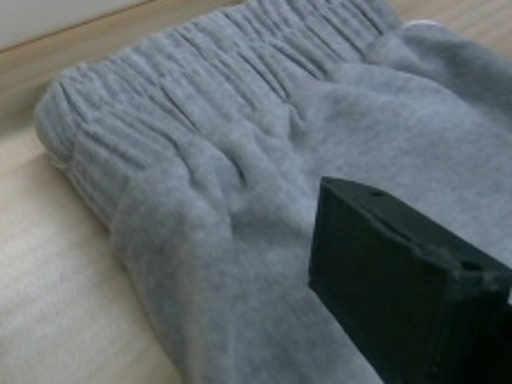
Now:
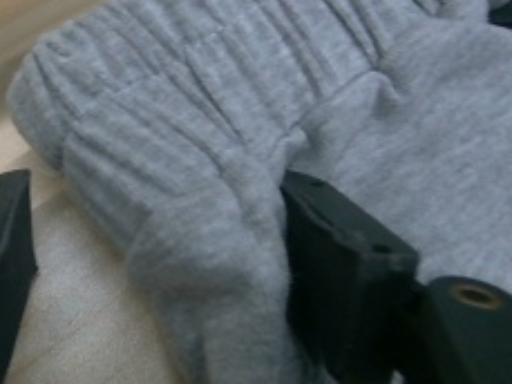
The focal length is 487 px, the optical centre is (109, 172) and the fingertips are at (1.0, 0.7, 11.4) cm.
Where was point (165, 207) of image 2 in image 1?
[139, 175]
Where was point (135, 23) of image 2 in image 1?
[126, 67]
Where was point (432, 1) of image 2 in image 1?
[320, 72]
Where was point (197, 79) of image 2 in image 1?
[168, 96]
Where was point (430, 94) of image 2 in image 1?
[324, 129]
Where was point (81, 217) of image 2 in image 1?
[77, 200]
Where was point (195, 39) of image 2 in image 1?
[166, 74]
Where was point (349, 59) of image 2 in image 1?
[270, 96]
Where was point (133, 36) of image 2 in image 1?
[124, 74]
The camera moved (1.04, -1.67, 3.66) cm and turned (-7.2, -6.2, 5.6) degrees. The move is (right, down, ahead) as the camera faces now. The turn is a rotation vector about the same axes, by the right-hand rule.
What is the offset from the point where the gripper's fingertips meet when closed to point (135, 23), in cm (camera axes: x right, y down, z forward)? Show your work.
Match in image 1: (126, 67)
Lens distortion: small
Corrected for the turn = (126, 67) rotated by (7.2, 6.2, -5.6) degrees = (167, -4)
Disparity in x = 167 - 135 = 32 px
Pixels from centre = 167 - 109 = 58 px
Depth = (focal length * move right - pixels from centre * move ahead) / disparity = (487 * 1.04 - 58 * 3.66) / 32 = (506.48 - 212.28) / 32 = 294.2 / 32 = 9.2 cm
Right of the camera = (x - centre x) * depth / focal length = (135 - 109) * 9.2 / 487 = 0.5 cm
Down from the camera = (y - centre y) * depth / focal length = (23 - 172) * 9.2 / 487 = -2.8 cm
Offset = (right, down, depth) - fingertips = (0.5, -2.8, 9.2) - (1.0, 0.7, 11.4) = (-0.5, -3.5, -2.2) cm
Between the fingers? no
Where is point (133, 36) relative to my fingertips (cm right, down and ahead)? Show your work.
Match in image 1: (124, 74)
Lens distortion: small
Corrected for the turn = (124, 74) rotated by (7.2, 6.2, -5.6) degrees = (165, 4)
Disparity in x = 165 - 133 = 32 px
Pixels from centre = 165 - 109 = 56 px
Depth = (focal length * move right - pixels from centre * move ahead) / disparity = (487 * 1.04 - 56 * 3.66) / 32 = (506.48 - 204.96) / 32 = 301.52 / 32 = 9.4 cm
Right of the camera = (x - centre x) * depth / focal length = (133 - 109) * 9.4 / 487 = 0.5 cm
Down from the camera = (y - centre y) * depth / focal length = (36 - 172) * 9.4 / 487 = -2.6 cm
Offset = (right, down, depth) - fingertips = (0.5, -2.6, 9.4) - (1.0, 0.7, 11.4) = (-0.5, -3.3, -2.0) cm
Between the fingers? no
